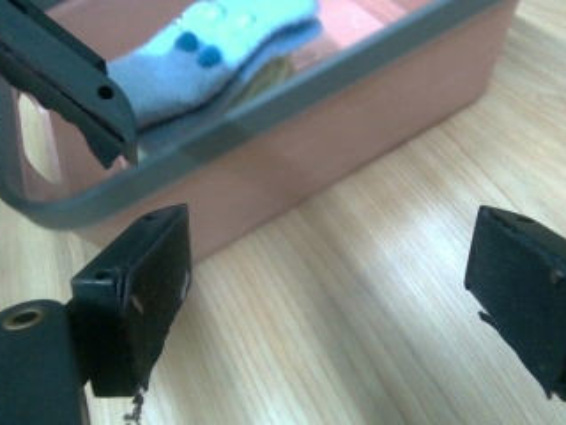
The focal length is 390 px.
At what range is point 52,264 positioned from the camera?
9.55 inches

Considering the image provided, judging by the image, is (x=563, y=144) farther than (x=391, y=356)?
Yes

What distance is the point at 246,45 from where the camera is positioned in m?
0.195

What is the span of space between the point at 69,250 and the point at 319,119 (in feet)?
0.595

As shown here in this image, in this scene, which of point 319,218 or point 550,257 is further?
point 319,218

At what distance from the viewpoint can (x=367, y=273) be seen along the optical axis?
0.634 feet

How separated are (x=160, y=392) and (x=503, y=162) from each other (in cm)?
21.5

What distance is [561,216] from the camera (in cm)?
18.5

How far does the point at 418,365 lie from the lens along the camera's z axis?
0.547 ft

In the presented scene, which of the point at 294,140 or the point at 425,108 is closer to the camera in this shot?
the point at 294,140

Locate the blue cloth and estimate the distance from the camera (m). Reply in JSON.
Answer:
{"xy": [209, 54], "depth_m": 0.195}

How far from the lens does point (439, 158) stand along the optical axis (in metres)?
0.218

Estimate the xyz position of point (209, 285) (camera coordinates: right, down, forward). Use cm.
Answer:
(-4.0, 4.0, 21.1)

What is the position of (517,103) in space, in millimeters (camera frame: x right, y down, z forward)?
(140, -65, 225)

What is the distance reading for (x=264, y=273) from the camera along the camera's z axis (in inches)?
8.13

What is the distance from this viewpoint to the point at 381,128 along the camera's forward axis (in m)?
0.201

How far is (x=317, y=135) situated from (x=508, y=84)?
0.142 meters

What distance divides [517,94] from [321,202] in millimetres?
137

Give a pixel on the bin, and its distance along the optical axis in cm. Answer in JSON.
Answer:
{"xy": [298, 149], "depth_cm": 18.1}
